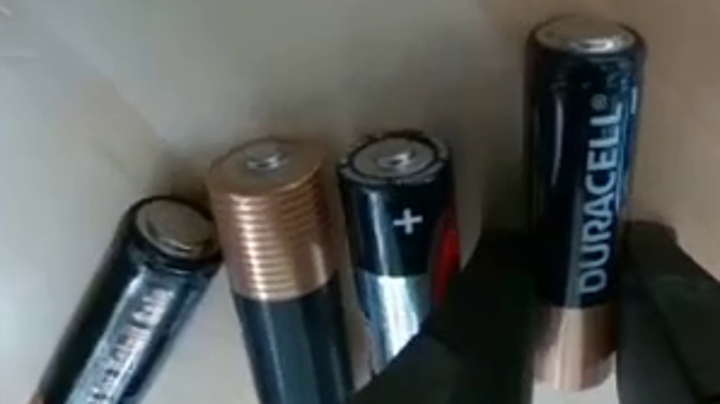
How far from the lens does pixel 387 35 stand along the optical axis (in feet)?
0.292

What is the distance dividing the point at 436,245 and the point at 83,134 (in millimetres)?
45

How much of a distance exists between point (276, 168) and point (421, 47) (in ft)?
0.071

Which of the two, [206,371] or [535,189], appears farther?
[206,371]

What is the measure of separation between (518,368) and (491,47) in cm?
3.7

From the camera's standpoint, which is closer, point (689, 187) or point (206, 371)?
point (689, 187)

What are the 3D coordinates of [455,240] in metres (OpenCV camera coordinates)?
(0.011, 0.004, 0.092)

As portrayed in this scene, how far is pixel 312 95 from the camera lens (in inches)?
3.69

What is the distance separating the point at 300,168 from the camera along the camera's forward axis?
92 mm

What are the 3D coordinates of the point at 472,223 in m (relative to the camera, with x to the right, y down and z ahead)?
(0.015, 0.003, 0.100)

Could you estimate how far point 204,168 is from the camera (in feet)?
0.329

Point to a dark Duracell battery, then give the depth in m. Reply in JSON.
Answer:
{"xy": [581, 165], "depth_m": 0.083}

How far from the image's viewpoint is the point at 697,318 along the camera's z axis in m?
0.074

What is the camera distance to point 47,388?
10.9 centimetres

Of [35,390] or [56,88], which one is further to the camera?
[35,390]

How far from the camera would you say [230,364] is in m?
0.118

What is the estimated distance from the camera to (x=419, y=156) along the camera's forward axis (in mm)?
89

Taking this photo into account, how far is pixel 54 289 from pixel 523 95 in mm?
68
